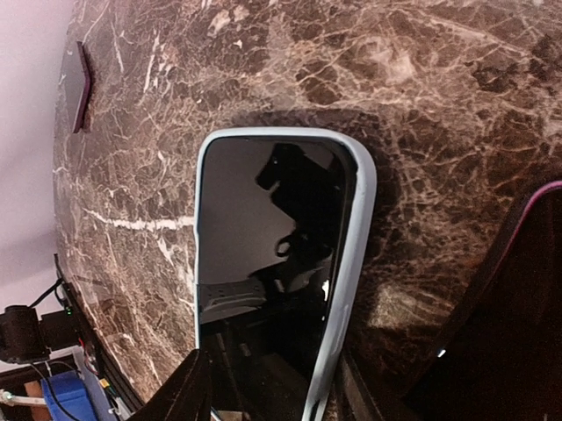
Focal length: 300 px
fingertip-to-phone at [285, 193] displacement - Right 0 inches; up 2 inches; forward 1 inch
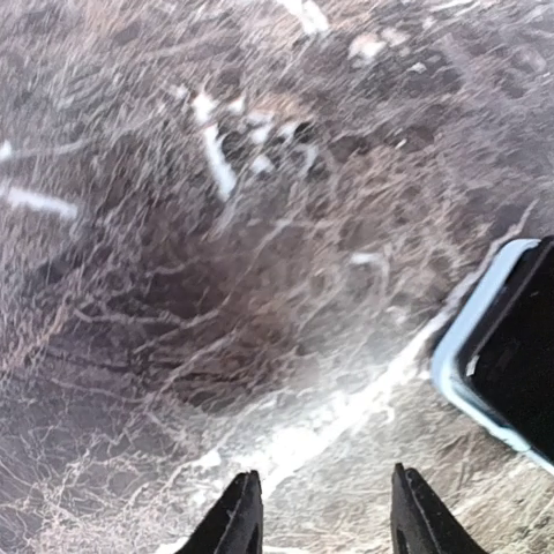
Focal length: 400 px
fingertip-to-phone at [531, 358] displacement - Right 3 inches; up 0 inches; forward 2 inches
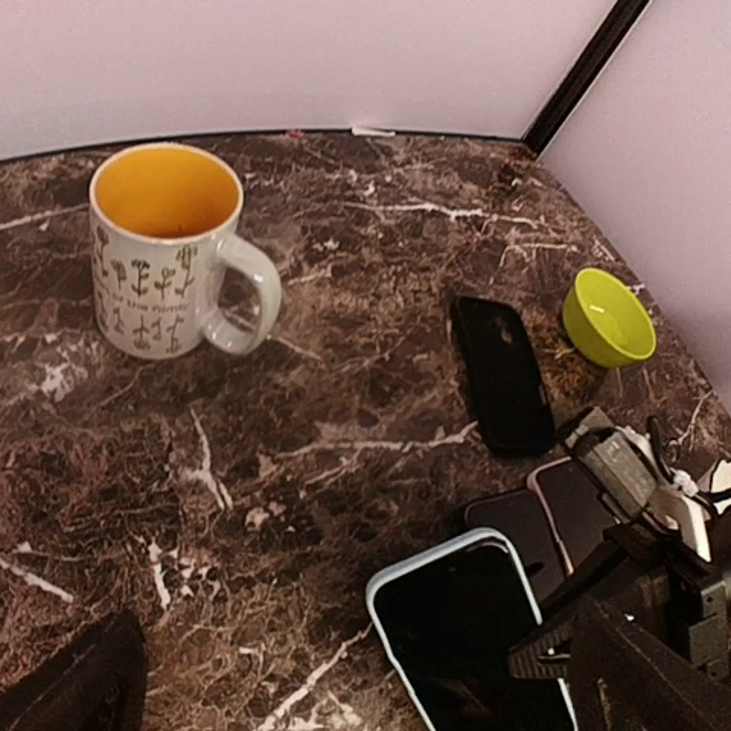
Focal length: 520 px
fingertip-to-mug at [165, 198] displacement - Left 5 inches; up 2 inches; forward 10 inches
